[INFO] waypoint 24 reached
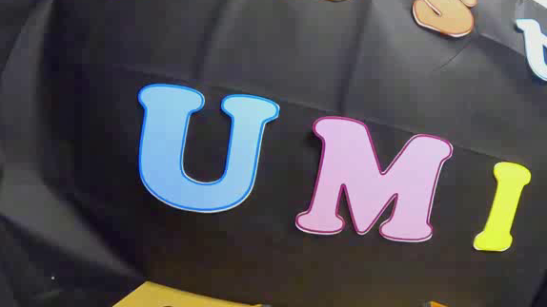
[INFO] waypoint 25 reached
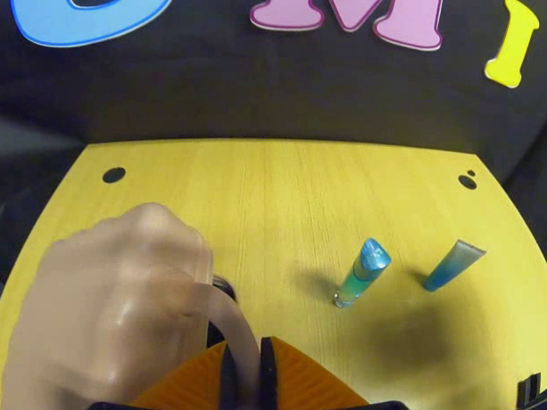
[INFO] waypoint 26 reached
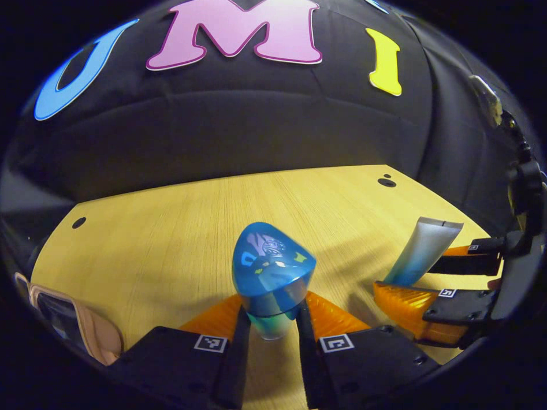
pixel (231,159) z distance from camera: 43.6 centimeters
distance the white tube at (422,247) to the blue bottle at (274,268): 12.7 centimeters
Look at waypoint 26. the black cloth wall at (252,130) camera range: 38.7 centimeters
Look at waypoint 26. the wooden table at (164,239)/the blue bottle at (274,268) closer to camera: the blue bottle
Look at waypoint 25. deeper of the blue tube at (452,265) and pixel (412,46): pixel (412,46)
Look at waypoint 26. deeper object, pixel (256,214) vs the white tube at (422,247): pixel (256,214)
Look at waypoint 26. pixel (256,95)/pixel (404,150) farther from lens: pixel (404,150)
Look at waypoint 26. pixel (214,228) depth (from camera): 31.1 centimeters
